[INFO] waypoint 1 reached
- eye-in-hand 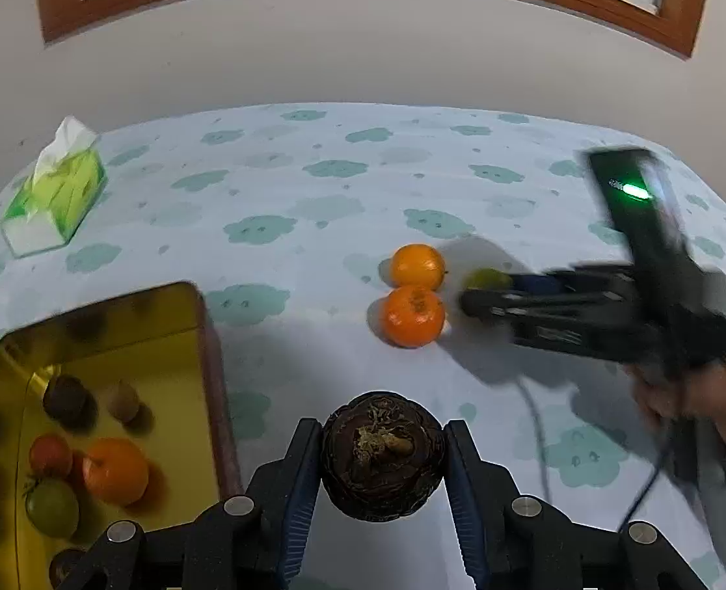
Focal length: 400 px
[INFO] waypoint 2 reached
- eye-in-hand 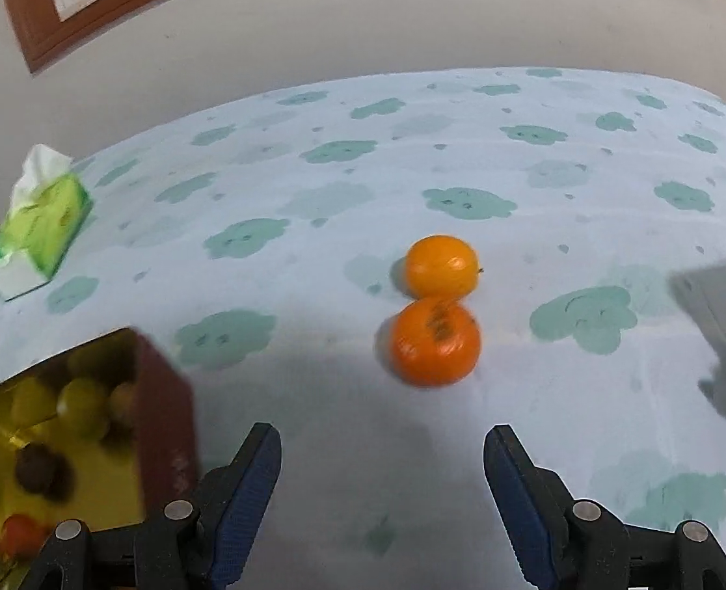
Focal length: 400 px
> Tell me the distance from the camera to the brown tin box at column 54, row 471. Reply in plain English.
The brown tin box at column 54, row 471 appears at a camera distance of 17.1 cm.
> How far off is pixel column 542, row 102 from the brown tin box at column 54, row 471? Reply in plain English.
Going straight from the brown tin box at column 54, row 471 to pixel column 542, row 102 covers 56.0 cm.
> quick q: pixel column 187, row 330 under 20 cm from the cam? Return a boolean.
False
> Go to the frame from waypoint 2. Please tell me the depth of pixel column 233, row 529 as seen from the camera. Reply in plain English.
The camera is separated from pixel column 233, row 529 by 7.1 cm.
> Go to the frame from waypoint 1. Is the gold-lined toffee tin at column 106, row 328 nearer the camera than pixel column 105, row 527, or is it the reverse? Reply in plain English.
For the gold-lined toffee tin at column 106, row 328 versus pixel column 105, row 527, closer to the camera is pixel column 105, row 527.
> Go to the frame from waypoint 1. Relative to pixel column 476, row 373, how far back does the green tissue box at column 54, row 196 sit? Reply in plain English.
The green tissue box at column 54, row 196 sits deeper in the scene than pixel column 476, row 373, by 7.9 cm.
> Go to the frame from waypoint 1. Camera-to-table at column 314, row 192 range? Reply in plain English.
Relative to the camera, the table at column 314, row 192 sits at a depth of 40.0 cm.
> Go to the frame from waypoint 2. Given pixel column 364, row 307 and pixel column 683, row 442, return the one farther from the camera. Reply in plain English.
Given pixel column 364, row 307 and pixel column 683, row 442, the farther one from the lens is pixel column 364, row 307.
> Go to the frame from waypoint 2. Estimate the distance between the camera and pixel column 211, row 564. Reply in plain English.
As far as I can tell, pixel column 211, row 564 is 5.9 cm from the camera.
